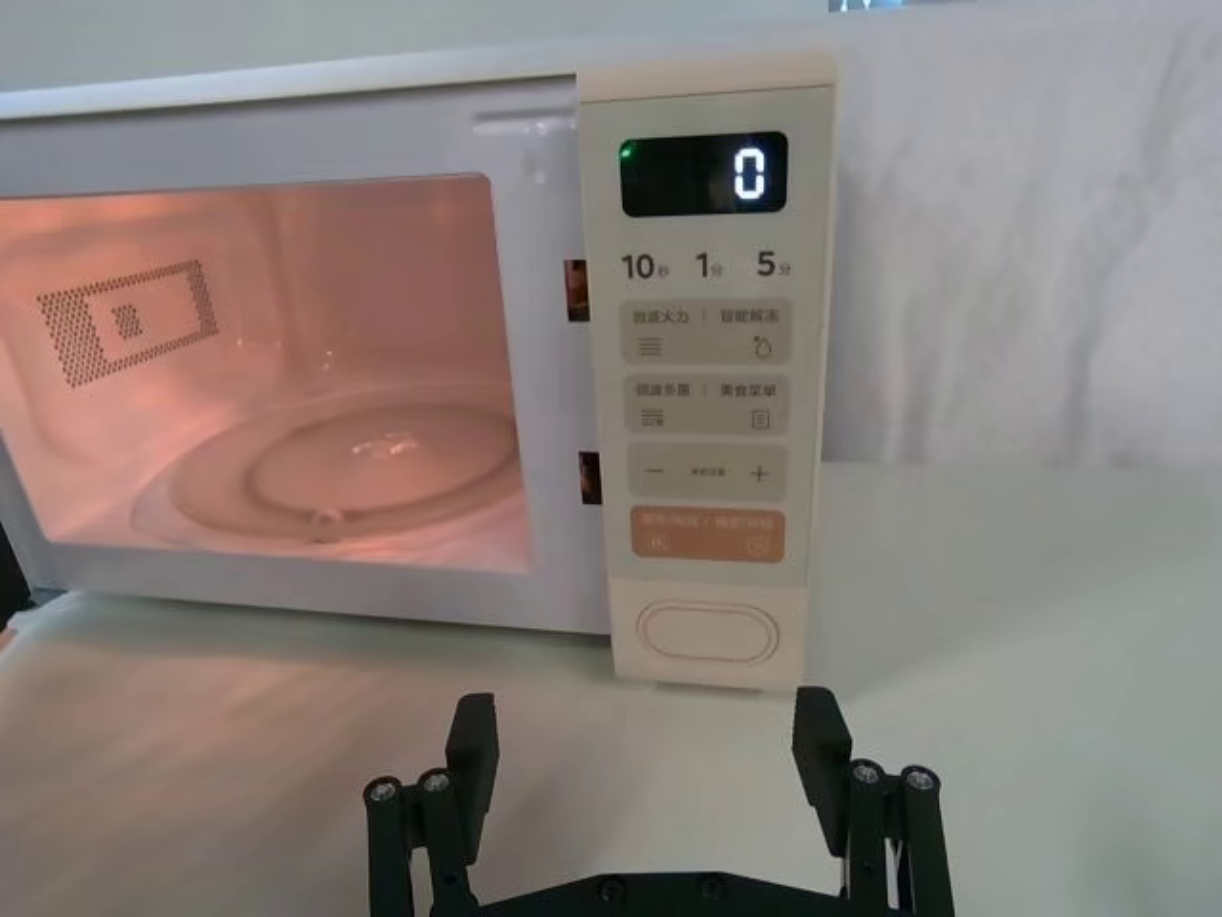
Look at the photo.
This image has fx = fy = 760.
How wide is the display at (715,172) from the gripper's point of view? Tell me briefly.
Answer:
2.3 centimeters
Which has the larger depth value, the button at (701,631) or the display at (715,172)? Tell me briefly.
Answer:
The button is further.
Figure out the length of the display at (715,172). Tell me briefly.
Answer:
It comes to about 5.1 centimeters.
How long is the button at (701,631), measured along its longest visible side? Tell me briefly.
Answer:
It's 5.8 centimeters long.
